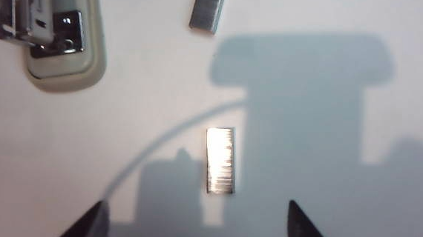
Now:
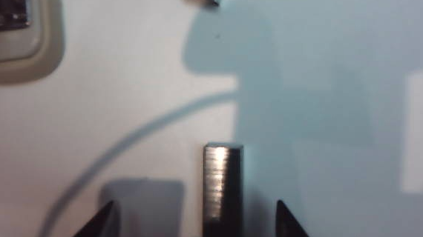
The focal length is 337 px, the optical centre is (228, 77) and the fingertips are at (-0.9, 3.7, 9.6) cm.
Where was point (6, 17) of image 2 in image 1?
[67, 45]
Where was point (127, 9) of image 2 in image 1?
[150, 38]
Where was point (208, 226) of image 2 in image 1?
[210, 183]
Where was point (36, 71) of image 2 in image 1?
[86, 82]
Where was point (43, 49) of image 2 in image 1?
[93, 67]
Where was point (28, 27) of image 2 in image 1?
[83, 52]
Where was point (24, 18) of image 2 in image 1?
[80, 45]
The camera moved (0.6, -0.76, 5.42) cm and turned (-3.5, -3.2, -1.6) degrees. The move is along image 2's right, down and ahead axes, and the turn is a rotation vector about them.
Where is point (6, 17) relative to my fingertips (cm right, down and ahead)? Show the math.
Same point in image 1: (67, 45)
Lens distortion: small
Corrected for the turn = (67, 45) rotated by (3.5, 3.2, 1.6) degrees = (90, 21)
Disparity in x = 90 − 6 = 84 px
Pixels from centre = 90 − 228 = -138 px
Depth = (focal length × move right − pixels from centre × move ahead) / disparity = (337 × 0.6 − (-138) × 5.42) / 84 = (202.2 − (-747.96)) / 84 = 950.16 / 84 = 11.3 cm
Right of the camera = (x − centre x) × depth / focal length = (6 − 228) × 11.3 / 337 = -7.4 cm
Down from the camera = (y − centre y) × depth / focal length = (17 − 77) × 11.3 / 337 = -2.0 cm
Offset = (right, down, depth) − fingertips = (-7.4, -2.0, 11.3) − (-0.9, 3.7, 9.6) = (-6.5, -5.7, 1.7) cm
Would the fingertips close on that exact spot? no
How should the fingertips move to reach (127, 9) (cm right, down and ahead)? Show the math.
Same point in image 1: (150, 38)
Lens distortion: small
Corrected for the turn = (150, 38) rotated by (3.5, 3.2, 1.6) degrees = (170, 16)
Disparity in x = 170 − 127 = 43 px
Pixels from centre = 170 − 228 = -58 px
Depth = (focal length × move right − pixels from centre × move ahead) / disparity = (337 × 0.6 − (-58) × 5.42) / 43 = (202.2 − (-314.36)) / 43 = 516.56 / 43 = 12.0 cm
Right of the camera = (x − centre x) × depth / focal length = (127 − 228) × 12.0 / 337 = -3.6 cm
Down from the camera = (y − centre y) × depth / focal length = (9 − 77) × 12.0 / 337 = -2.4 cm
Offset = (right, down, depth) − fingertips = (-3.6, -2.4, 12.0) − (-0.9, 3.7, 9.6) = (-2.7, -6.1, 2.4) cm
Would the fingertips close on that exact spot? no
